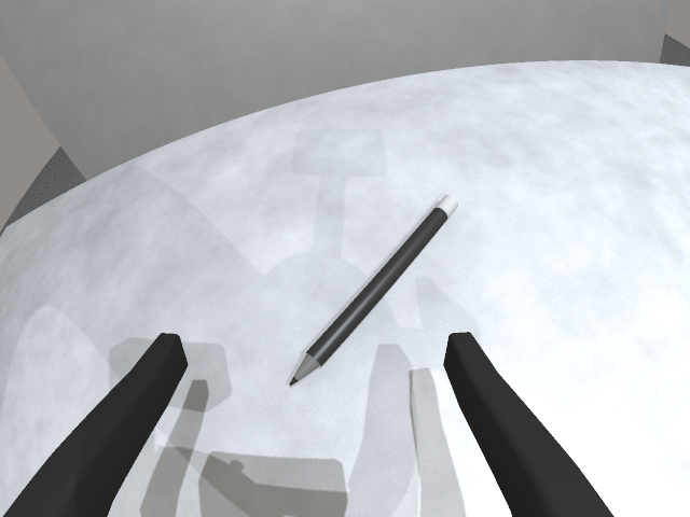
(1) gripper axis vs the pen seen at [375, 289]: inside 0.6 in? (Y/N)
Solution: N
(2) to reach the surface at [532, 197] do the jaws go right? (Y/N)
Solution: Y
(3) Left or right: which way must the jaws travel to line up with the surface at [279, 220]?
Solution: left
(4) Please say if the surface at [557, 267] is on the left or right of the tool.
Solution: Right!
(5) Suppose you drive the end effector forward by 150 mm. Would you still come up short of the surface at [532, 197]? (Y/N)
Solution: N
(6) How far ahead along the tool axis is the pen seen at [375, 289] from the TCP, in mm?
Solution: About 57 mm along the axis.
